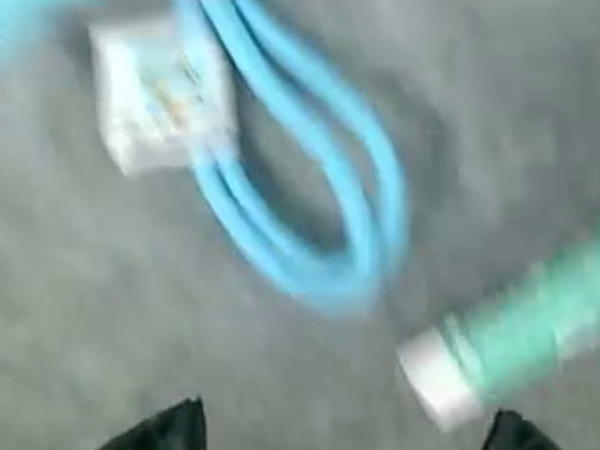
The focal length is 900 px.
### what is distance of the surface at (26, 421) to the camera
Options: 8.4 cm | 24.1 cm | 14.3 cm | 5.0 cm
24.1 cm

### the depth at the green-and-white glue stick near (565, 299)?
Options: 113.3 cm | 39.4 cm | 23.2 cm | 66.8 cm
23.2 cm

### depth of the surface at (487, 253)
Options: 73.8 cm | 23.1 cm | 41.3 cm
23.1 cm

### Let me know whether the surface at (529, 120) is farther from the camera than 13 cm.
Options: Yes | No
Yes

### What depth would a depth sensor at the camera report for the surface at (595, 315)?
Options: 23.3 cm | 10.9 cm
23.3 cm

### Range to the surface at (451, 104)?
Options: 86.9 cm | 43.8 cm | 22.1 cm | 172.5 cm
22.1 cm

